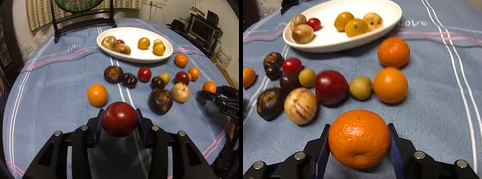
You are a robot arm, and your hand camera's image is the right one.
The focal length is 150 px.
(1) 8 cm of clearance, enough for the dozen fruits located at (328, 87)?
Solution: Yes.
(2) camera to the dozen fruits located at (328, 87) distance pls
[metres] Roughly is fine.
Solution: ~0.15 m.
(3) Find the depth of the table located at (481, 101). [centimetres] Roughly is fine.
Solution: ~14 cm.
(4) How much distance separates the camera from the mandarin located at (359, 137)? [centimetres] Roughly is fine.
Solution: ~9 cm.
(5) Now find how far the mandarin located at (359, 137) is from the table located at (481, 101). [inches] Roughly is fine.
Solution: ~6 in.
